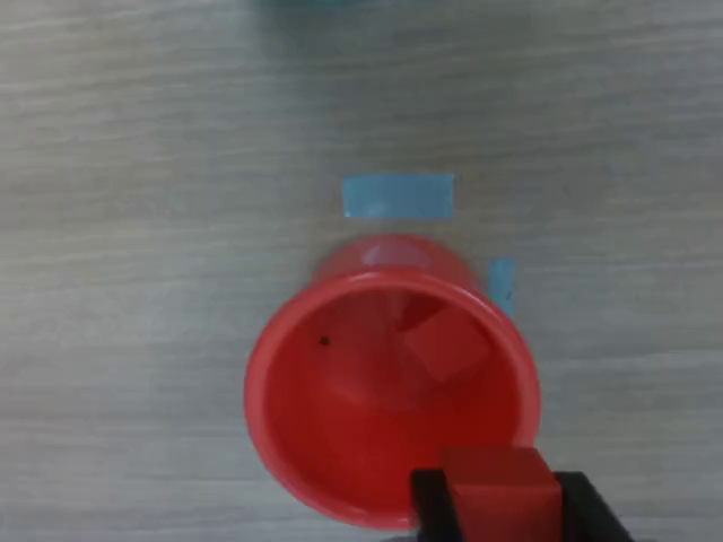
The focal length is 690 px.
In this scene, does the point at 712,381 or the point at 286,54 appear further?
the point at 712,381

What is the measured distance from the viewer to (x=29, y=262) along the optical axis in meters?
0.292

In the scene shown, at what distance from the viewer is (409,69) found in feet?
0.843

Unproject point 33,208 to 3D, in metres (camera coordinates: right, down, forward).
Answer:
(-0.133, -0.026, 0.284)

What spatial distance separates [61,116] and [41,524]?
19.7 cm

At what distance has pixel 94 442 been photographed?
32.0cm

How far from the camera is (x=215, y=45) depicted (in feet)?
0.848

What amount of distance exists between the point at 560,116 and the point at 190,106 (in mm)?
140

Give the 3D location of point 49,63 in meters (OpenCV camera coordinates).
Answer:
(-0.118, -0.079, 0.264)

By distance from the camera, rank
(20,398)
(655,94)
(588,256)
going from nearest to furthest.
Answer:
1. (655,94)
2. (588,256)
3. (20,398)

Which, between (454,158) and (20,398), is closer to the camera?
(454,158)

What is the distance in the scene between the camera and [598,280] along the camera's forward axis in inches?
11.02

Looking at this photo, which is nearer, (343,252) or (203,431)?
(343,252)

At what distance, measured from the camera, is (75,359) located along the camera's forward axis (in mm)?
306

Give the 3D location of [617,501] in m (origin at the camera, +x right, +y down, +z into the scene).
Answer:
(0.116, 0.103, 0.314)

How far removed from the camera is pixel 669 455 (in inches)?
11.99

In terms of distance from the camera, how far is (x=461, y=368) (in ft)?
0.922

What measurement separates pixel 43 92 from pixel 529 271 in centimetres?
20.3

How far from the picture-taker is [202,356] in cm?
30.2

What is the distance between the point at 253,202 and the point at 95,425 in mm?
130

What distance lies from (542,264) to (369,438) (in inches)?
3.90

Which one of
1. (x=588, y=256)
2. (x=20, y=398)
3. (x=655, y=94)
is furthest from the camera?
(x=20, y=398)

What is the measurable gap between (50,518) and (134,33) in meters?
0.230
